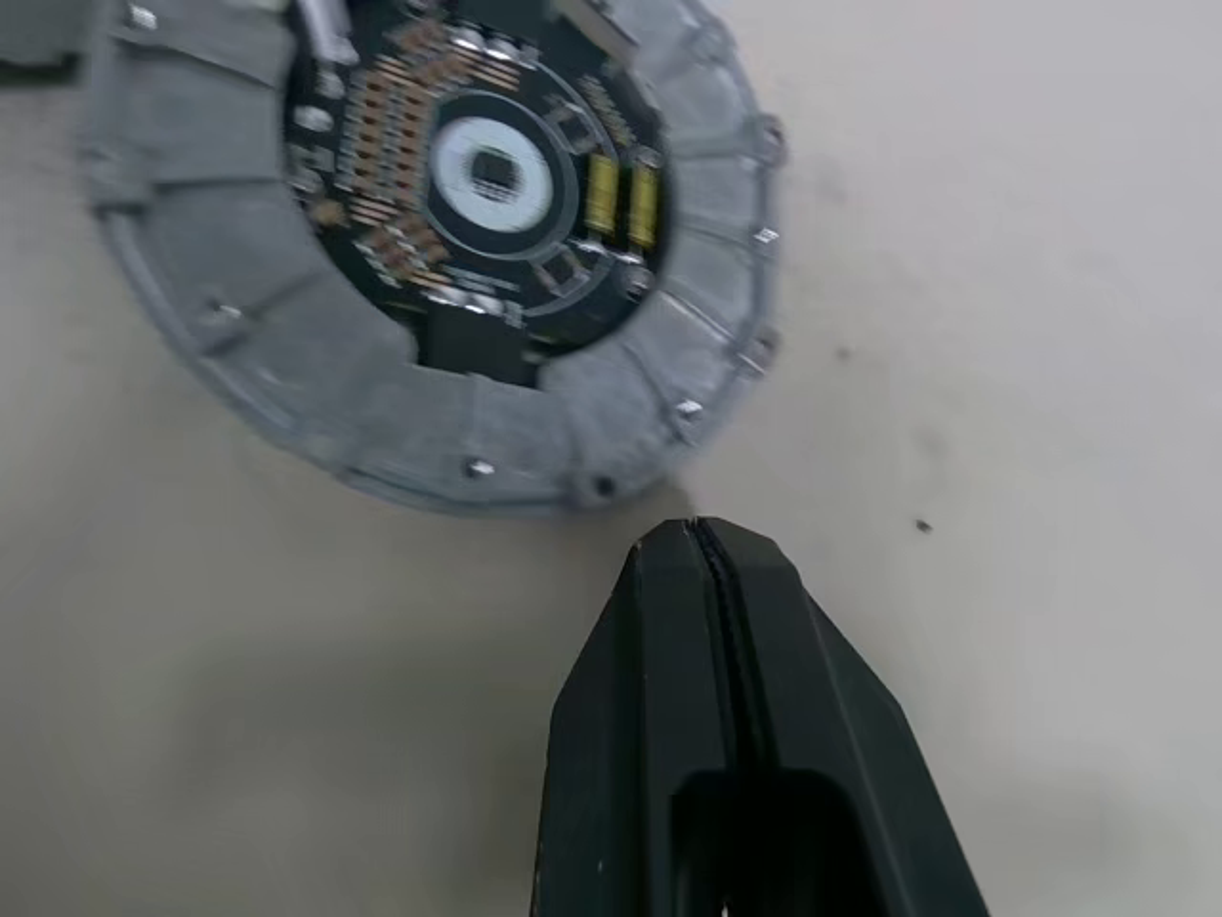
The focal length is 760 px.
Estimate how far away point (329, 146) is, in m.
0.088
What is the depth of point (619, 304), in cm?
9.9
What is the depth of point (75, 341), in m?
0.081
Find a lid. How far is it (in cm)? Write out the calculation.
Pixel: (478, 411)
Opposite edges: (113, 255), (776, 255)
Span in pixels = 776 - 113 = 663 px
Physical span ~ 8.3 cm
Distance = focal length * physical span / span in pixels = 760 * 8.3 / 663 = 9.5 cm
